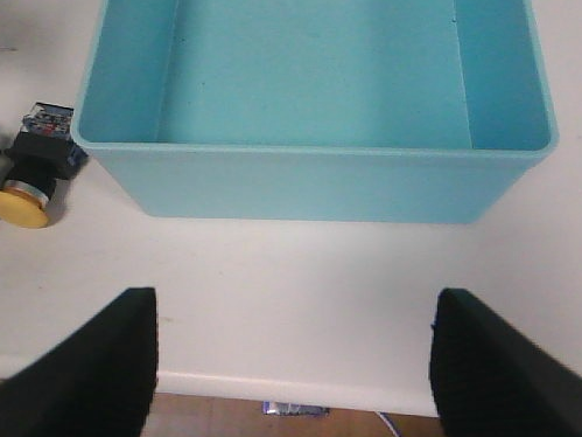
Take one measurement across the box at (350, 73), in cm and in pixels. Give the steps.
Actual size ≈ 23.1 cm
Edge pixels: (88, 73), (542, 73)
Apparent size = 542 - 88 = 454 px
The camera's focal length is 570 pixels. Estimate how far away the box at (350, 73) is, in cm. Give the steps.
Depth = focal length × actual size / apparent size = 570 × 23.1 / 454 = 29.0 cm
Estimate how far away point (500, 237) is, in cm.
36.1
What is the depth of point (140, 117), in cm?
36.5
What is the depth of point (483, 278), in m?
0.35
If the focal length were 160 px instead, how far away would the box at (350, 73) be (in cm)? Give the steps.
Depth = focal length × actual size / apparent size = 160 × 23.1 / 454 = 8.1 cm
